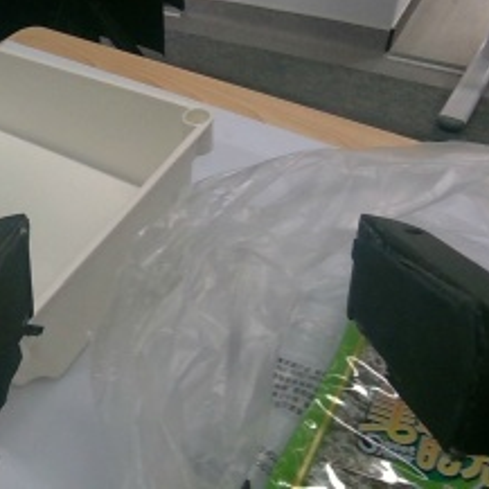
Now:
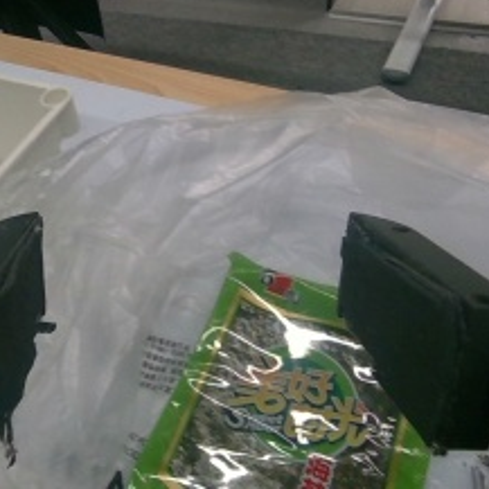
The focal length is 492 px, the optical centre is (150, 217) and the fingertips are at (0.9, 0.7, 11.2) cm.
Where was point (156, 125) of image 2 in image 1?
[325, 157]
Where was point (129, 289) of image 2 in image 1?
[266, 307]
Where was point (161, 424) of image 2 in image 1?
[294, 441]
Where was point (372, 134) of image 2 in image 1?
out of view
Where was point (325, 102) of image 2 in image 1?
[488, 153]
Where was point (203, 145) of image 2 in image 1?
[370, 181]
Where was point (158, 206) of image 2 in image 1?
[319, 233]
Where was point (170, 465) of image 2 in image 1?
[305, 479]
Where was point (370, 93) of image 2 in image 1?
out of view
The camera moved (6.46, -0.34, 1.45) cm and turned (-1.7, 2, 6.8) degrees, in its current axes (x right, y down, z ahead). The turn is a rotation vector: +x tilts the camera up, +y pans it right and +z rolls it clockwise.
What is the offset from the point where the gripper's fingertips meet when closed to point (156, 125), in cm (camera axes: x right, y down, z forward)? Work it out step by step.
Same point in image 1: (325, 157)
Lens distortion: small
Without the rotation = (325, 157) rotated by (1.7, -2, -6.8) degrees = (298, 124)
Parallax in x = 298 - 156 = 142 px
Pixels from centre = 298 - 150 = 148 px
Depth = (focal length * move right - pixels from centre * move ahead) / parallax = (492 * 6.46 - 148 * 1.45) / 142 = (3178.32 - 214.6) / 142 = 2963.72 / 142 = 20.9 cm
Right of the camera = (x - centre x) * depth / focal length = (156 - 150) * 20.9 / 492 = 0.3 cm
Down from the camera = (y - centre y) * depth / focal length = (125 - 217) * 20.9 / 492 = -3.9 cm
From the fingertips = (right, down, depth) - fingertips = (0.3, -3.9, 20.9) - (0.9, 0.7, 11.2) = (-0.6, -4.6, 9.7) cm
If I closed now, would that point be between the fingertips? no
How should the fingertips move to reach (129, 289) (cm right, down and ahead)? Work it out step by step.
Same point in image 1: (266, 307)
Lens distortion: small
Without the rotation = (266, 307) rotated by (1.7, -2, -6.8) degrees = (256, 278)
Parallax in x = 256 - 129 = 127 px
Pixels from centre = 256 - 150 = 106 px
Depth = (focal length * move right - pixels from centre * move ahead) / parallax = (492 * 6.46 - 106 * 1.45) / 127 = (3178.32 - 153.7) / 127 = 3024.62 / 127 = 23.8 cm
Right of the camera = (x - centre x) * depth / focal length = (129 - 150) * 23.8 / 492 = -1.0 cm
Down from the camera = (y - centre y) * depth / focal length = (289 - 217) * 23.8 / 492 = 3.5 cm
From the fingertips = (right, down, depth) - fingertips = (-1.0, 3.5, 23.8) - (0.9, 0.7, 11.2) = (-1.9, 2.8, 12.6) cm
If I closed now, would that point be between the fingertips? no
